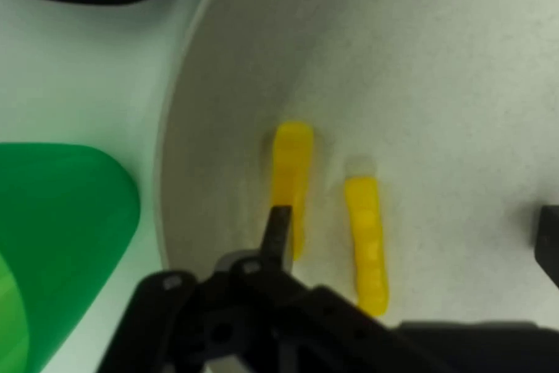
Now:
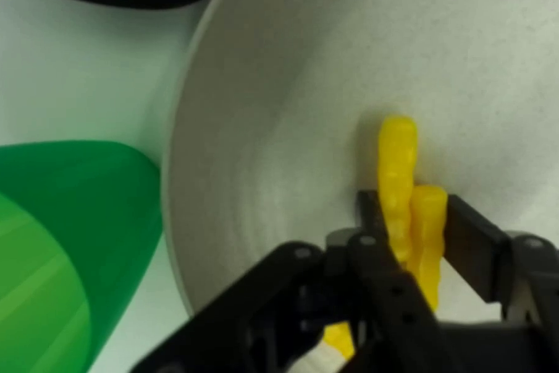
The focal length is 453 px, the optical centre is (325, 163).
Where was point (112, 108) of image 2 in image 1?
[89, 118]
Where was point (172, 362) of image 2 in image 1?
on the gripper
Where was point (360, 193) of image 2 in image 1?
moved
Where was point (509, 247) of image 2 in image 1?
on the gripper
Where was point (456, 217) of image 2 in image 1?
on the gripper
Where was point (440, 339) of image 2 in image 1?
on the gripper
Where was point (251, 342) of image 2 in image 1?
on the gripper
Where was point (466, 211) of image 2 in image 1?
on the gripper
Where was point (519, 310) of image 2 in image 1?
on the gripper
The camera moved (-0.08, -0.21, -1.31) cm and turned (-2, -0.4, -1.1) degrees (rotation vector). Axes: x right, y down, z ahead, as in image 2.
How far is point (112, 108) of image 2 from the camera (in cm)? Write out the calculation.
Same point in image 1: (89, 118)
Lens distortion: small
Corrected for the turn = (89, 118) rotated by (2, 0.4, 1.1) degrees = (93, 98)
Shift in x = 93 - 112 = -19 px
Pixels from centre = 93 - 325 = -232 px
Depth = (focal length · move right - pixels from centre · move ahead) / shift = (453 · (-0.08) - (-232) · (-1.31)) / (-19) = (-36.24 - 303.92) / (-19) = -340.16 / (-19) = 17.9 cm
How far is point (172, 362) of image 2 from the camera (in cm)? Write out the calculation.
Same point in image 1: it moves with the camera, so can't triangulate
Estimated depth ≈ 8.5 cm
